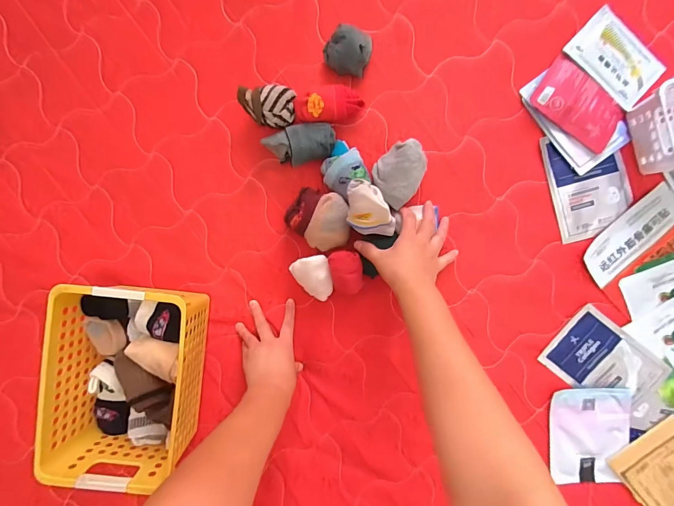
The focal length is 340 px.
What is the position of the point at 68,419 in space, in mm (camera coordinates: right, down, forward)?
(-388, 240, 495)

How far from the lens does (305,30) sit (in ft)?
1.753

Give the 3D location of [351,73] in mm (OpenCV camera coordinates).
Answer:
(22, -272, 521)

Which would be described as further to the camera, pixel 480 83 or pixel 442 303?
pixel 480 83

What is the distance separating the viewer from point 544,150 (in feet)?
1.726

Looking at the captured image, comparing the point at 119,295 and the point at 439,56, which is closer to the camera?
the point at 119,295

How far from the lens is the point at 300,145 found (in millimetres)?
499

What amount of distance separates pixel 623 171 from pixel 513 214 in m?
0.175

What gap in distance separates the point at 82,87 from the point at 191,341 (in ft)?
1.431

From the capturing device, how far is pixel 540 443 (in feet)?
1.763

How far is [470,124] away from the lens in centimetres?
53.4

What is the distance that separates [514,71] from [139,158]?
603 millimetres

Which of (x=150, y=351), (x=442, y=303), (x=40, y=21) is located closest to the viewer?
(x=442, y=303)

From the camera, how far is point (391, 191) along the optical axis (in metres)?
0.505

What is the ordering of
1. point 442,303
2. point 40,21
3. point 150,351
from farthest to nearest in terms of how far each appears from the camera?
1. point 40,21
2. point 150,351
3. point 442,303

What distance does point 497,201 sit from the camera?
536 millimetres

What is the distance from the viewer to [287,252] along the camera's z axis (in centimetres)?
56.2

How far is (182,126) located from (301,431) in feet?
1.748

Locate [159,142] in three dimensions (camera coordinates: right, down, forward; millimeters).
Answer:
(-281, -176, 544)

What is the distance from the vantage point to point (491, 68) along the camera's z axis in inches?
20.82

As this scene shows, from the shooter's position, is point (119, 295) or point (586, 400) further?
point (586, 400)

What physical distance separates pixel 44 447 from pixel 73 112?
490mm

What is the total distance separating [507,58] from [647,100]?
0.665ft
